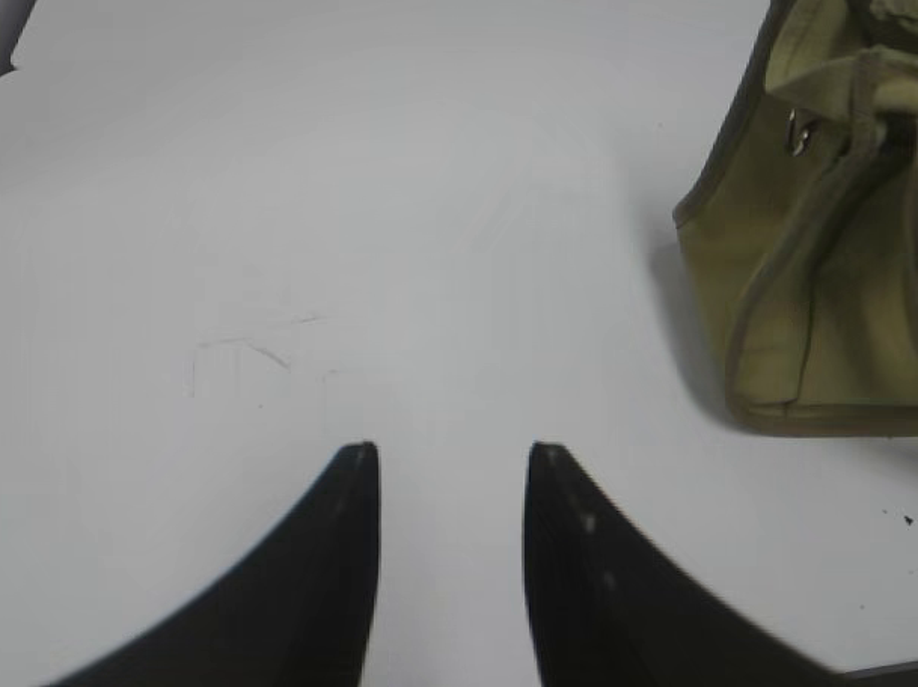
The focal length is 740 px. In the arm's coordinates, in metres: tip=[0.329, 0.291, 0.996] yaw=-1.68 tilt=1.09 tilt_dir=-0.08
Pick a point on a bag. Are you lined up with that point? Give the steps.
Bag: pixel (795, 223)
Where the gripper would land if it went straight down: below the image
Gap right in the image ~ 0.145 m
Gap up in the image ~ 0.186 m
Image right, in the arm's axes = (cos(yaw), sin(yaw)) = (cos(-1.68), sin(-1.68)) = (-0.109, -0.994)
Image up, in the arm's axes = (-sin(yaw), cos(yaw)) = (0.994, -0.109)
Move = gap right * image right + gap up * image up = 0.145 * (-0.109, -0.994) + 0.186 * (0.994, -0.109) = (0.169, -0.164) m
New position = tip + move = (0.329, 0.291) + (0.169, -0.164) = (0.498, 0.127) m
Distance to move = sqrt(0.169**2 + (-0.164)**2) = 0.235 m
Lined up (within 0.02 m)? 0.235 >= 0.02, so no
